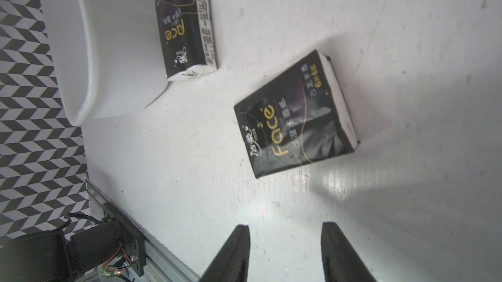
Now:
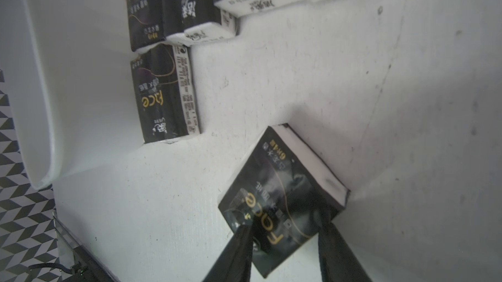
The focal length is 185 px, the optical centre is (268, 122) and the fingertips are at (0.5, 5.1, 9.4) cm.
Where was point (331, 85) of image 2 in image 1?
out of view
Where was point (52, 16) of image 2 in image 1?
out of view
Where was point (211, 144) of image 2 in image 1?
[227, 77]
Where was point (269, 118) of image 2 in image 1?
[282, 39]
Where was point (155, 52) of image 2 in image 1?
out of view
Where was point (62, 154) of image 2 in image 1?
[97, 83]
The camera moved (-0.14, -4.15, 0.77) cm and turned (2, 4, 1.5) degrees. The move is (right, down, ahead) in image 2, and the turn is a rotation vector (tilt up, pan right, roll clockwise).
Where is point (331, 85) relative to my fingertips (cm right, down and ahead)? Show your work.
Same point in image 1: out of view, so can't triangulate
Estimated depth ≈ 8.7 cm
Right of the camera = (x − centre x) × depth / focal length = (331 − 268) × 8.7 / 185 = 3.0 cm
Down from the camera = (y − centre y) × depth / focal length = (85 − 122) × 8.7 / 185 = -1.7 cm
Offset = (right, down, depth) − fingertips = (3.0, -1.7, 8.7) − (0.5, 5.1, 9.4) = (2.5, -6.8, -0.7) cm
Would closing now pinch that exact spot? no
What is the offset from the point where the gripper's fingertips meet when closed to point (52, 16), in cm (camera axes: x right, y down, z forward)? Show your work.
Same point in image 1: out of view, so can't triangulate
Estimated depth ≈ 11.4 cm
Right of the camera ≈ -13.3 cm
Down from the camera ≈ -6.1 cm
Offset = (right, down, depth) − fingertips = (-13.3, -6.1, 11.4) − (0.5, 5.1, 9.4) = (-13.8, -11.2, 2.0) cm
Would closing now pinch that exact spot? no
